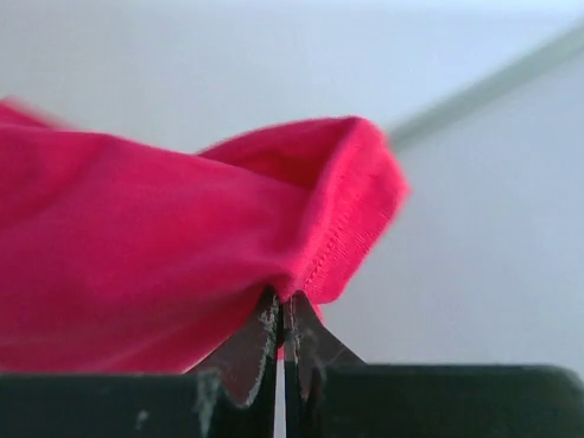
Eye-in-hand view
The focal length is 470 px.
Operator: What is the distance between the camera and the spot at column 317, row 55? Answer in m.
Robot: About 0.644 m
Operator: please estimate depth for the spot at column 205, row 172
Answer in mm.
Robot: About 181 mm
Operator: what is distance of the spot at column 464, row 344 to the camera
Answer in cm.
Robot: About 81.0 cm
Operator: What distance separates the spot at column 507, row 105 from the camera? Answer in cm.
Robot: About 86.2 cm
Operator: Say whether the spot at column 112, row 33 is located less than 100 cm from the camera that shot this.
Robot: Yes
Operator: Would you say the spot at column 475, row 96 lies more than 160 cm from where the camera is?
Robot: No
